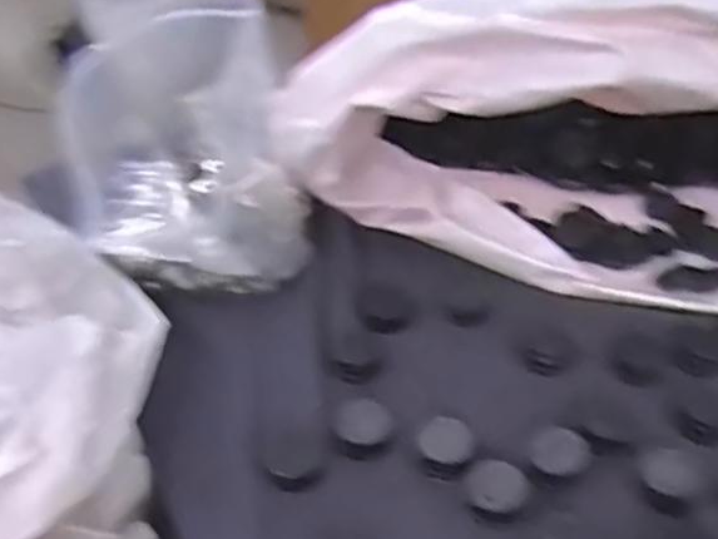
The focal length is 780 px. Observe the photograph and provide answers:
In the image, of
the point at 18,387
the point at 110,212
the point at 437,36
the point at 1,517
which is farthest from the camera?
the point at 110,212

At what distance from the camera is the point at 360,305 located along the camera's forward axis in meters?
0.574

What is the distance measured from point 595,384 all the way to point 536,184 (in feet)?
0.793

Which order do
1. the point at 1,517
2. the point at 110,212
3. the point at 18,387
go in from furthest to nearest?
the point at 110,212
the point at 18,387
the point at 1,517

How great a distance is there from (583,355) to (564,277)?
0.070m

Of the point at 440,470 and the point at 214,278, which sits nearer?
the point at 440,470

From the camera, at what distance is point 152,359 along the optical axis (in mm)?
489

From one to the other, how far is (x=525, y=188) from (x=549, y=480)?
31.2 cm

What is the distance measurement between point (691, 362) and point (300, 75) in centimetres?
35.7

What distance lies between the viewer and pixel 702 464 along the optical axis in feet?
1.508

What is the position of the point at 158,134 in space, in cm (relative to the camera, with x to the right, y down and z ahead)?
(-18.2, -12.3, 71.5)

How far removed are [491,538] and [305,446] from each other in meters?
0.120

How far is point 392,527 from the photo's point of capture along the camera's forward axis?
426 millimetres

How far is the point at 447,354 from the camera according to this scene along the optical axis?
52.9 centimetres

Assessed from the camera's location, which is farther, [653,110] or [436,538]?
[653,110]

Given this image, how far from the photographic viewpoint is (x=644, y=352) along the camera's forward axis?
1.748 ft

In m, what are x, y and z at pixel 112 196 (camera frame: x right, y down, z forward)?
(-0.185, -0.055, 0.591)

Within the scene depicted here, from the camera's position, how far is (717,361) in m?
0.525

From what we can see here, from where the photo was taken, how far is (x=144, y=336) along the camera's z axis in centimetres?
49.6

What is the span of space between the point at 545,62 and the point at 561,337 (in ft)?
0.628

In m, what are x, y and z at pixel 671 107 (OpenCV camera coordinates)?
(0.221, -0.115, 0.541)

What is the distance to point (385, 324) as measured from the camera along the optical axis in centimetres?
56.2

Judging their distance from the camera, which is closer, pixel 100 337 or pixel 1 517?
pixel 1 517
